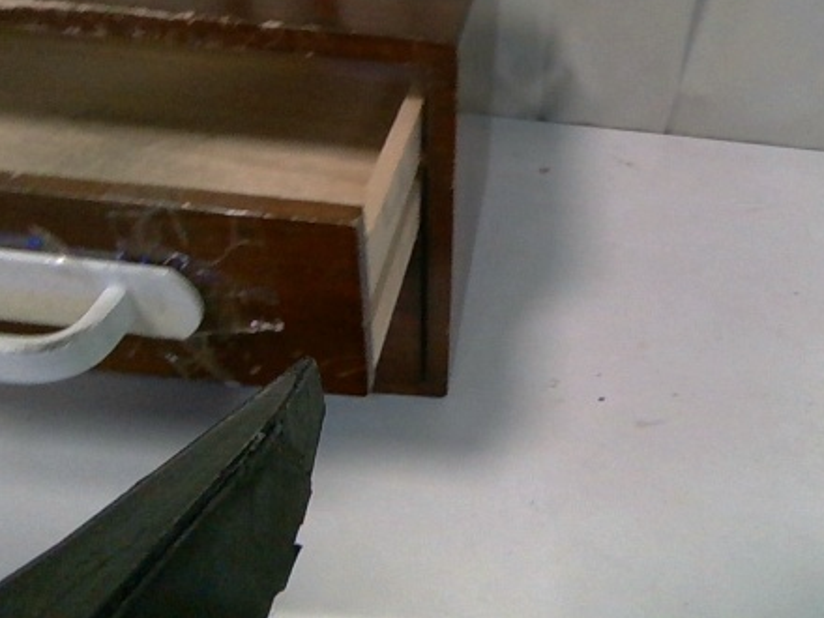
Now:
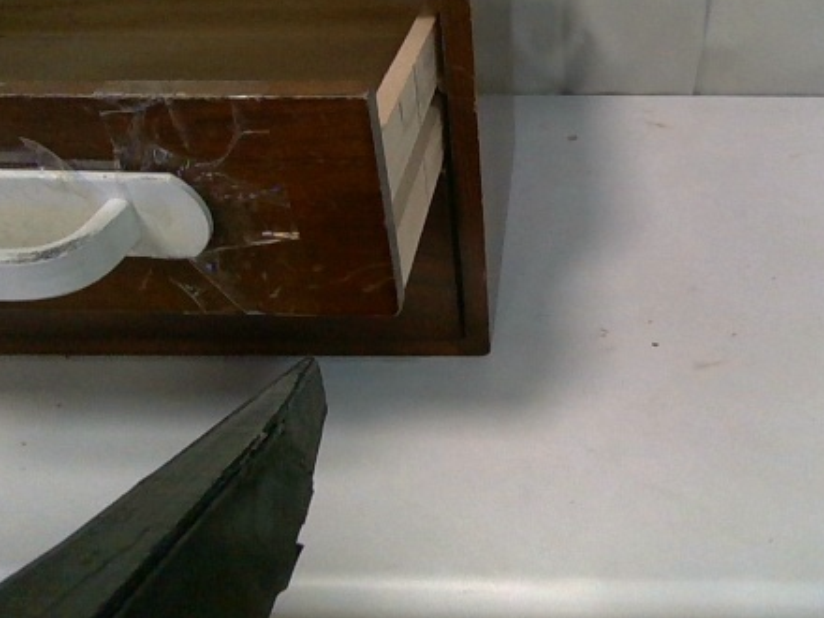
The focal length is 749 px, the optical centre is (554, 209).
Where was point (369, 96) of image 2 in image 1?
[358, 220]
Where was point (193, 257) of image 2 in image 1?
[183, 338]
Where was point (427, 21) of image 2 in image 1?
[415, 103]
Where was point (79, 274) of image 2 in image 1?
[80, 361]
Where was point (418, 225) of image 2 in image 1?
[391, 305]
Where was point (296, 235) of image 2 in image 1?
[281, 326]
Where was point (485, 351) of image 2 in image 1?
[443, 393]
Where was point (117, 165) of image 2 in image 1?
[119, 256]
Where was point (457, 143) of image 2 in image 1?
[433, 214]
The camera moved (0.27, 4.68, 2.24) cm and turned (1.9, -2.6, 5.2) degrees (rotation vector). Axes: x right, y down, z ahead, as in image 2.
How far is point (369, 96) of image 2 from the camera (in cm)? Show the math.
Same point in image 1: (358, 220)
Lens distortion: small
Corrected for the turn = (358, 220) rotated by (-1.9, 2.6, -5.2) degrees = (397, 261)
Shift in y = 261 − 96 = 165 px
Pixels from centre = 261 − 209 = 52 px
Depth = (focal length × move down − pixels from centre × move ahead) ÷ shift = (749 × 4.68 − 52 × 2.24) ÷ 165 = (3505.32 − 116.48) ÷ 165 = 3388.84 ÷ 165 = 20.5 cm
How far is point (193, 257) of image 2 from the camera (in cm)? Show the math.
Same point in image 1: (183, 338)
Lens distortion: small
Corrected for the turn = (183, 338) rotated by (-1.9, 2.6, -5.2) degrees = (236, 392)
Shift in y = 392 − 257 = 135 px
Pixels from centre = 392 − 209 = 183 px
Depth = (focal length × move down − pixels from centre × move ahead) ÷ shift = (749 × 4.68 − 183 × 2.24) ÷ 135 = (3505.32 − 409.92) ÷ 135 = 3095.4 ÷ 135 = 22.9 cm
